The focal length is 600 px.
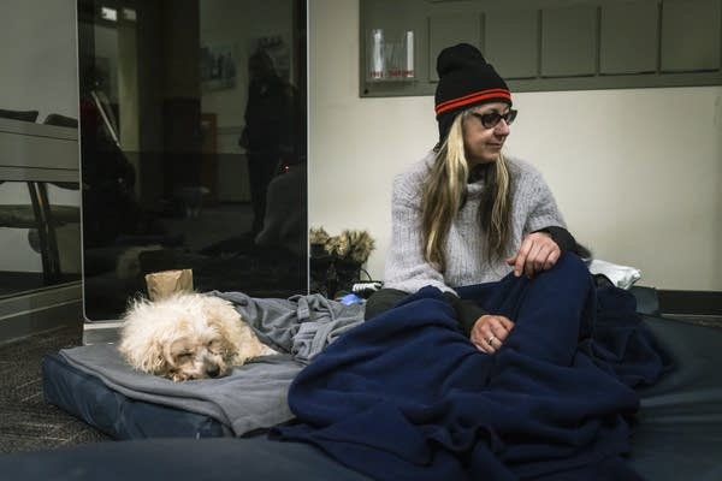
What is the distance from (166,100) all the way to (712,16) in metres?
2.51

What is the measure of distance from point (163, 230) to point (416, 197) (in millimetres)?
1187

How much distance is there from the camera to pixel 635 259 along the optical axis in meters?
3.03

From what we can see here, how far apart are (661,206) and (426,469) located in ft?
8.49

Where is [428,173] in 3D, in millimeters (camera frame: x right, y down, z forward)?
(193, -190, 1715)

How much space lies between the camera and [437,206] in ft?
5.40

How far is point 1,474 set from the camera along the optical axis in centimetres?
83

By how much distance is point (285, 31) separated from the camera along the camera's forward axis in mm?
2531

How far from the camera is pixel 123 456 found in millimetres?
887

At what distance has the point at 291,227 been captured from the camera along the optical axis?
2602 mm

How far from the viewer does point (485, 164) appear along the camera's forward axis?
170 centimetres

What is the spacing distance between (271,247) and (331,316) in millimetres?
668

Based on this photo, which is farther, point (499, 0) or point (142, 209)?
point (499, 0)

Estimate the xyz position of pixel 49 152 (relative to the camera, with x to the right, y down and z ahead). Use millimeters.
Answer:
(-1420, -404, 2752)

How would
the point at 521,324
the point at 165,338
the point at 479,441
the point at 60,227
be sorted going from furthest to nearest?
the point at 60,227, the point at 165,338, the point at 521,324, the point at 479,441

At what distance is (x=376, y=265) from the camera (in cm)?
328

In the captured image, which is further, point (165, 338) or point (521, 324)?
point (165, 338)

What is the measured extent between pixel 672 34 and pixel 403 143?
1379 mm

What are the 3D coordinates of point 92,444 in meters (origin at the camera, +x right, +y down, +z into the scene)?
(-0.43, 0.32, 0.96)

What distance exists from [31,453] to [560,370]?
86 centimetres

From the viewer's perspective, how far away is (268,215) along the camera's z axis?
102 inches

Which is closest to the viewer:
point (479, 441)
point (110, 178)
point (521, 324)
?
point (479, 441)

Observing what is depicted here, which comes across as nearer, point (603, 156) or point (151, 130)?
point (151, 130)
